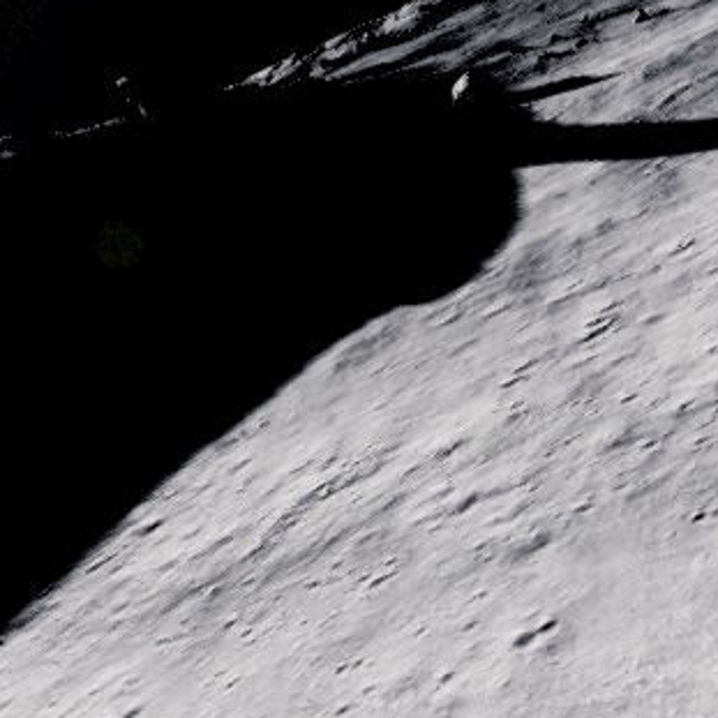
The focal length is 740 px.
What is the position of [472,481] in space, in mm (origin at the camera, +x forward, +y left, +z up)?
(18835, -2645, -3048)

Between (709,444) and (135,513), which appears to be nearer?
(709,444)

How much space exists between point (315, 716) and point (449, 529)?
542 centimetres

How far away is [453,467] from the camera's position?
19.9 metres

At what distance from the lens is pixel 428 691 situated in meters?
12.7

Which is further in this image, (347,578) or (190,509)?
(190,509)

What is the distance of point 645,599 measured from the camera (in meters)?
12.8

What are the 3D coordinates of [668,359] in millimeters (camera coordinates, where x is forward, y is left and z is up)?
(20795, -7898, -31)

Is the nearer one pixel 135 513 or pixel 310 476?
pixel 310 476

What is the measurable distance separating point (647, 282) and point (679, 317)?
3975 mm

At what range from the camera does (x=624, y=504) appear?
15425mm

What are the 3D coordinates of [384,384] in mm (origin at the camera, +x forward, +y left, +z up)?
(27531, -749, -973)

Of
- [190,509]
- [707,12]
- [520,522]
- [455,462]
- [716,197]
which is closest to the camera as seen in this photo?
[520,522]

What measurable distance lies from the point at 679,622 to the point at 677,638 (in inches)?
13.8

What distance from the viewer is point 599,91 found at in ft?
182

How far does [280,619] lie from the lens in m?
16.7

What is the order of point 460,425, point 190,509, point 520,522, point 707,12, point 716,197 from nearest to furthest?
point 520,522 → point 460,425 → point 190,509 → point 716,197 → point 707,12

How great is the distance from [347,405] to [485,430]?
724 centimetres

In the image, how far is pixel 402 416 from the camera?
24.3 meters

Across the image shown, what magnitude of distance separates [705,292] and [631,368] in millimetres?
4894

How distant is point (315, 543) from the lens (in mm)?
19172

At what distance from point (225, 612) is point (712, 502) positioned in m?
11.0

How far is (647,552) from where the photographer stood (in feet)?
45.4
